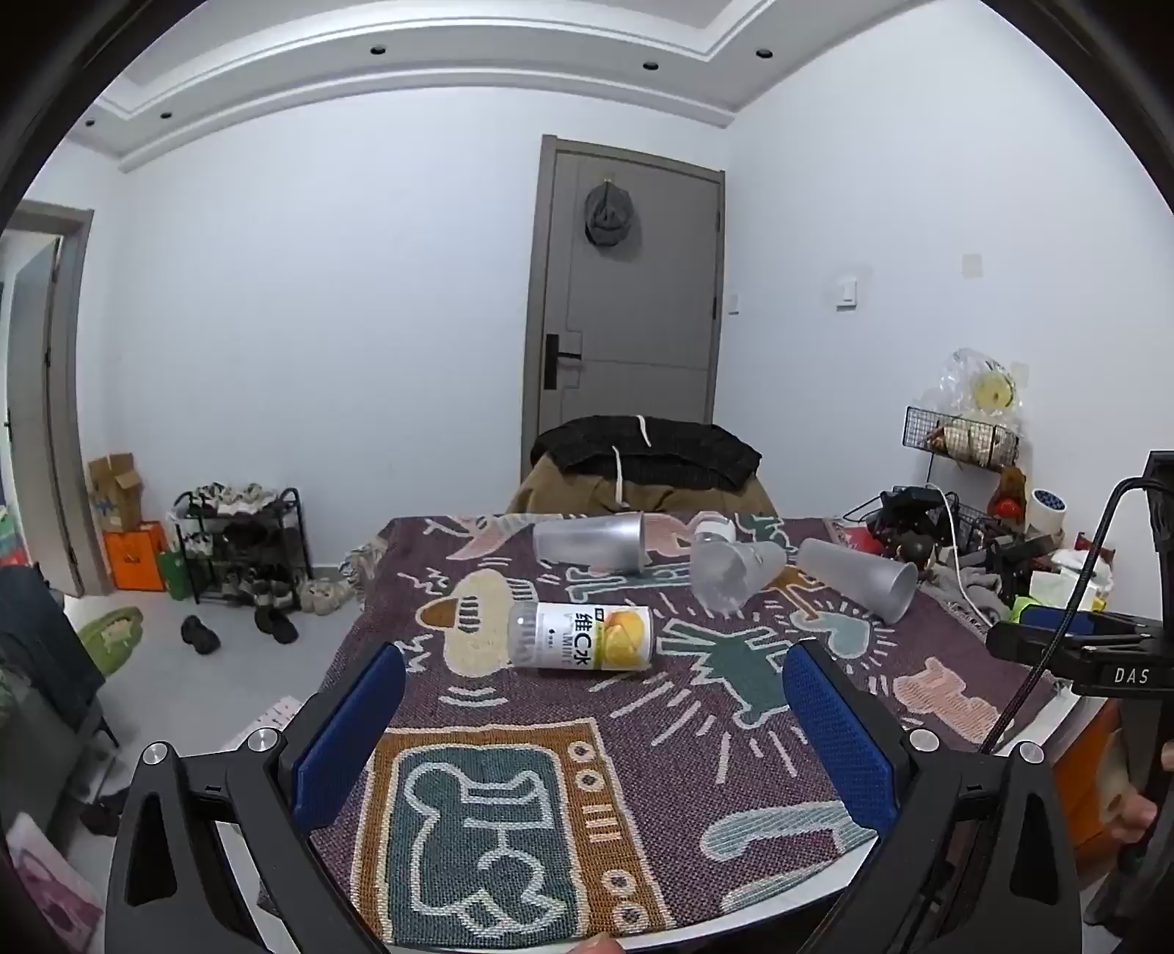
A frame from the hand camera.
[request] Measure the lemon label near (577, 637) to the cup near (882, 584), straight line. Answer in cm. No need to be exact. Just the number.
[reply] 40
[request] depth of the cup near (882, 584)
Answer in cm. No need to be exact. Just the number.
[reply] 49
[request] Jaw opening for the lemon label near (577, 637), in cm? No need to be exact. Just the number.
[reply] 6
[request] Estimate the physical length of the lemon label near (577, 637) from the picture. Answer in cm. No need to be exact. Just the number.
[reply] 10
